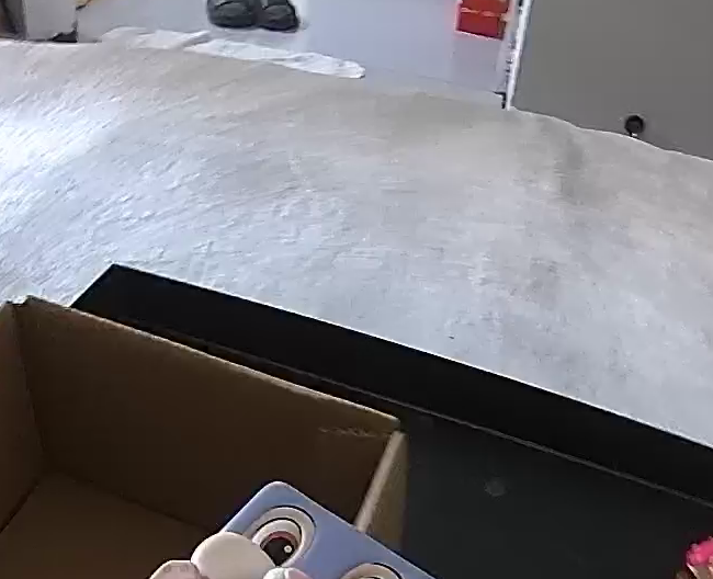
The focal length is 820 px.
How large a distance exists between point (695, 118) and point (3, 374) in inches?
58.97

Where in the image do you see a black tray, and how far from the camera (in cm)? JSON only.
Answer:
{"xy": [598, 501], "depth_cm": 34.3}

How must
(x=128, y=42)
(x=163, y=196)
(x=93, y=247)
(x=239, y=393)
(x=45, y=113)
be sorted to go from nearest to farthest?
(x=239, y=393) → (x=93, y=247) → (x=163, y=196) → (x=45, y=113) → (x=128, y=42)

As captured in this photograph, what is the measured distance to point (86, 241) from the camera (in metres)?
0.481

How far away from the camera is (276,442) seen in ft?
0.861

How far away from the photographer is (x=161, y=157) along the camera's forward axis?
0.575 m

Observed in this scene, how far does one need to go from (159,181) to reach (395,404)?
26.1 centimetres

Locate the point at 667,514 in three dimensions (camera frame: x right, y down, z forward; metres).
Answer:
(0.142, 0.097, 0.340)

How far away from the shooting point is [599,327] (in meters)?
0.460

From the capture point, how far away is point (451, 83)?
1835mm

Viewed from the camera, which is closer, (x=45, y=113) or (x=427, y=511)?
(x=427, y=511)

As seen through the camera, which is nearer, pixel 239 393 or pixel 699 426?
pixel 239 393

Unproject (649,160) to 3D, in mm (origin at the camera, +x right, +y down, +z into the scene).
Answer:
(237, -109, 630)

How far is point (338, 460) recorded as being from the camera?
256mm

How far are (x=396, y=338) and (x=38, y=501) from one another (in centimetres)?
20.7

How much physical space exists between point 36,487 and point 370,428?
0.151 meters

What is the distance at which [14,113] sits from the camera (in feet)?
2.053

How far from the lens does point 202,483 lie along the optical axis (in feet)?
0.933
